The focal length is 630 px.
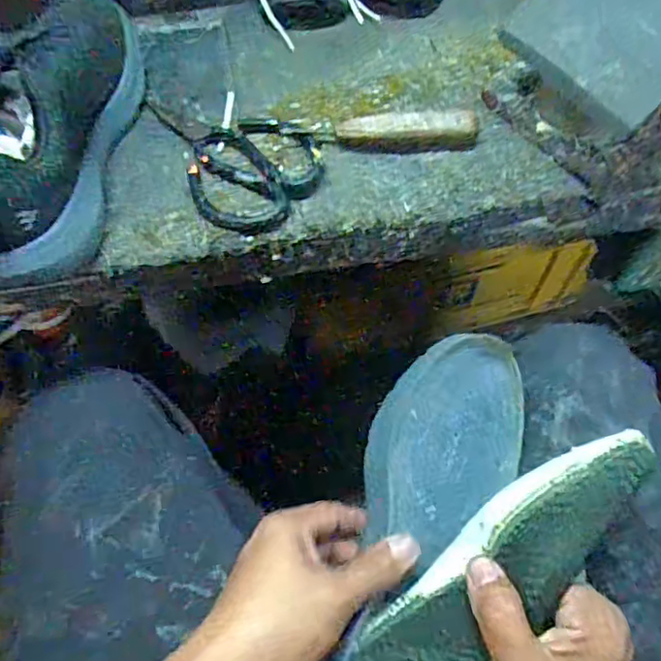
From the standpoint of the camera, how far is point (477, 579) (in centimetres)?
33.5

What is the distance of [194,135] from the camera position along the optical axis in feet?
1.697

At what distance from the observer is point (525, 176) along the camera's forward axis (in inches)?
18.80

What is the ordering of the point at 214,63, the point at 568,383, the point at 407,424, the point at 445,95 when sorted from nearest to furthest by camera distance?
the point at 407,424, the point at 568,383, the point at 445,95, the point at 214,63

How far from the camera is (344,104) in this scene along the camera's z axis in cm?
51.4

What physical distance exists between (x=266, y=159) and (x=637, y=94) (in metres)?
0.289

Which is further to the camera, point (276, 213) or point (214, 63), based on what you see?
point (214, 63)

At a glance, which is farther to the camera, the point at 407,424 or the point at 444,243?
the point at 444,243

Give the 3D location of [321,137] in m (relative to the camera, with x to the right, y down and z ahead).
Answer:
(-0.007, -0.152, 0.495)

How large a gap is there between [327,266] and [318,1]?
10.02 inches

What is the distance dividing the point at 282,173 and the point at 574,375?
265 millimetres

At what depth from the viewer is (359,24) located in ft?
1.850

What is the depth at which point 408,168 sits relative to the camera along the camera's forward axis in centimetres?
48.4

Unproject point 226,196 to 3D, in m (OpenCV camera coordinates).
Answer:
(-0.080, -0.103, 0.485)

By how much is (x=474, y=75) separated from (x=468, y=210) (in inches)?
5.09

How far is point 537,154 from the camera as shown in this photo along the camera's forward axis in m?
0.481

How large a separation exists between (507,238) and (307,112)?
19.0 cm

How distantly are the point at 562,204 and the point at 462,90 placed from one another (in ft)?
0.409

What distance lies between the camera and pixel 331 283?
47.8cm

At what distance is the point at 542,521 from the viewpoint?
331 mm

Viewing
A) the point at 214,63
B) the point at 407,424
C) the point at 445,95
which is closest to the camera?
the point at 407,424

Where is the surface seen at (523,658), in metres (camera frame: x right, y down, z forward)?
(0.095, 0.162, 0.312)
